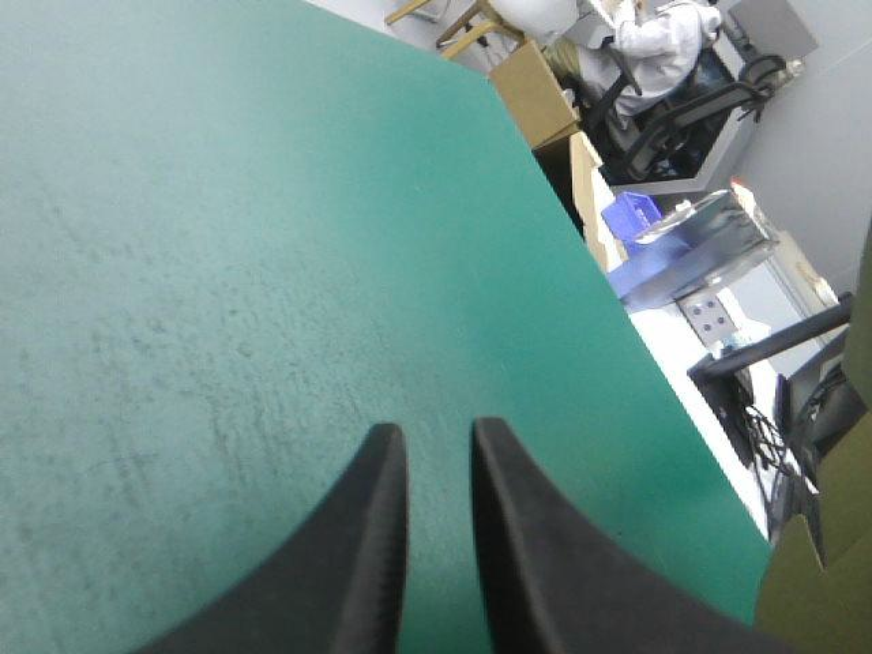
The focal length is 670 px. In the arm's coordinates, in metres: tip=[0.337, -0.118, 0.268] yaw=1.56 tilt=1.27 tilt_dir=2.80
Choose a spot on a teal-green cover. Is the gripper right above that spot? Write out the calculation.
Teal-green cover: at (206, 273)
Going straight down, the gripper lands: below the image
Offset right in the image: about 0.029 m
Offset up in the image: about 0.224 m
Image right, in the arm's axes = (cos(yaw), sin(yaw)) = (cos(1.56), sin(1.56)) = (0.011, 1.000)
Image up, in the arm's axes = (-sin(yaw), cos(yaw)) = (-1.000, 0.011)
Move = offset right * image right + offset up * image up = 0.029 * (0.011, 1.000) + 0.224 * (-1.000, 0.011) = (-0.224, 0.031) m
Target = tip + move = (0.337, -0.118) + (-0.224, 0.031) = (0.113, -0.087) m
Length of the move = sqrt((-0.224)^2 + 0.031^2) = 0.226 m
Lined up (within 0.02 m)? 0.226 >= 0.02, so no
